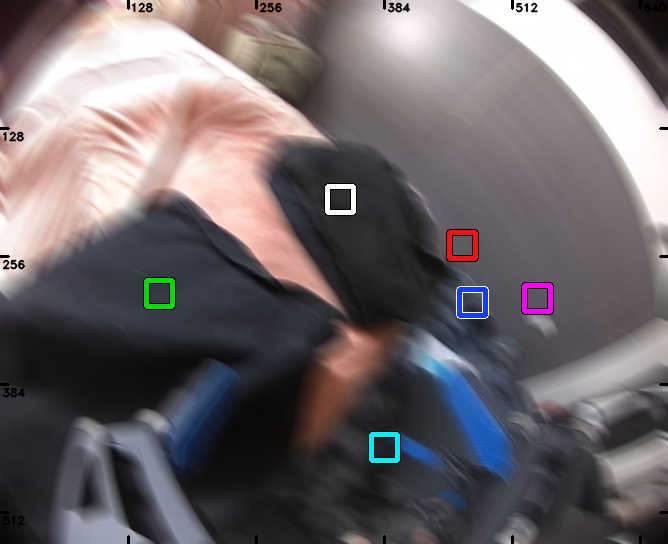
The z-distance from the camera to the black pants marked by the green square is 0.183 m.
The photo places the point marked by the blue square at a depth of 1.266 m.
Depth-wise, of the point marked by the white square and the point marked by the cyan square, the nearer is the point marked by the white square.
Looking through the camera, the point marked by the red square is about 1.166 m away.
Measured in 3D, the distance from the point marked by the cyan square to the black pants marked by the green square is 0.776 m.
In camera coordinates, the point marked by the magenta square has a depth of 1.010 m.
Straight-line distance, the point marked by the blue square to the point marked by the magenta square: 0.369 m.
